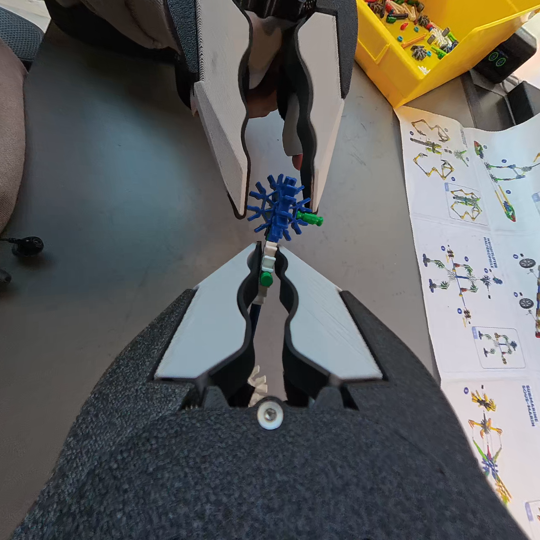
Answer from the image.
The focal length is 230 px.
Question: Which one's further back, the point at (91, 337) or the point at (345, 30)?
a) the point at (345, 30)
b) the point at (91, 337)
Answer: b

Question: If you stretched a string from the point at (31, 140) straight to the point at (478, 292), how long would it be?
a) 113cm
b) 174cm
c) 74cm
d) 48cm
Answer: d

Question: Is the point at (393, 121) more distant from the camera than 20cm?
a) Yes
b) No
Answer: a

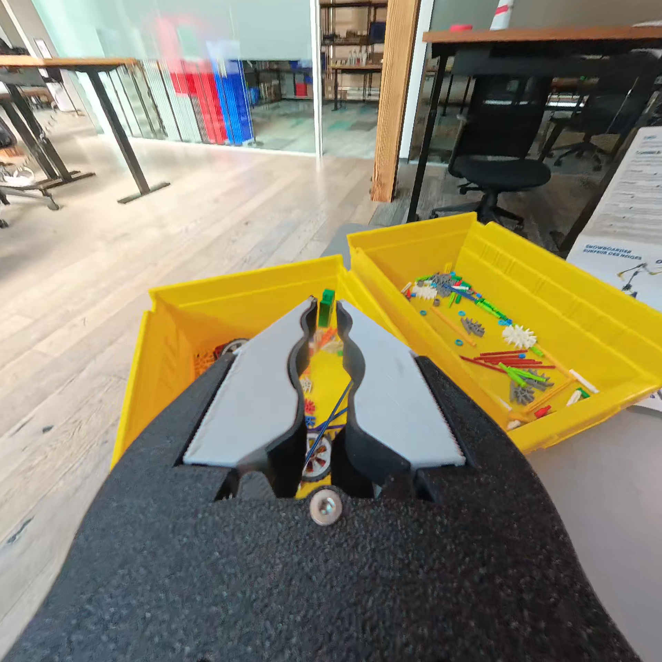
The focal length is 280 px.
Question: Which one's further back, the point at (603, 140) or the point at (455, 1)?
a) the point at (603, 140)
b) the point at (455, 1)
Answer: a

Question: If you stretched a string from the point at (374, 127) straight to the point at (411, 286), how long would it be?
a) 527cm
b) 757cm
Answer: a

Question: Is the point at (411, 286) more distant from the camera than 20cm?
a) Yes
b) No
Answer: a

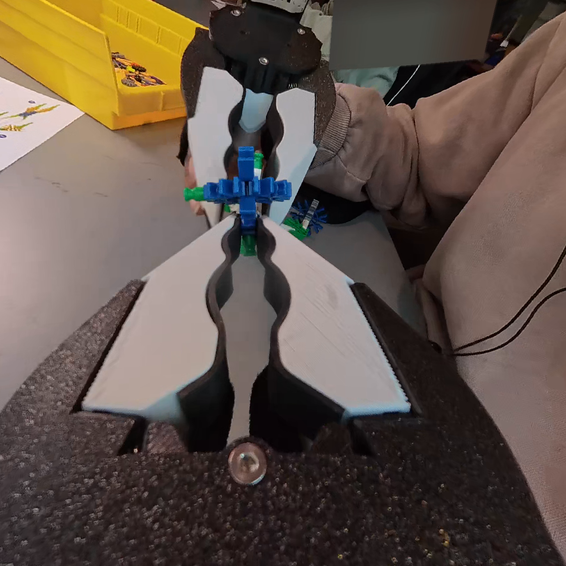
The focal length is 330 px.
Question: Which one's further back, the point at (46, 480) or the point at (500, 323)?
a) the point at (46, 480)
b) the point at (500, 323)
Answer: b

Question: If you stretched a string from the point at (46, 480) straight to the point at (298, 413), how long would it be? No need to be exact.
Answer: 5cm

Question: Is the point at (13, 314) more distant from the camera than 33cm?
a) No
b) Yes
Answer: a

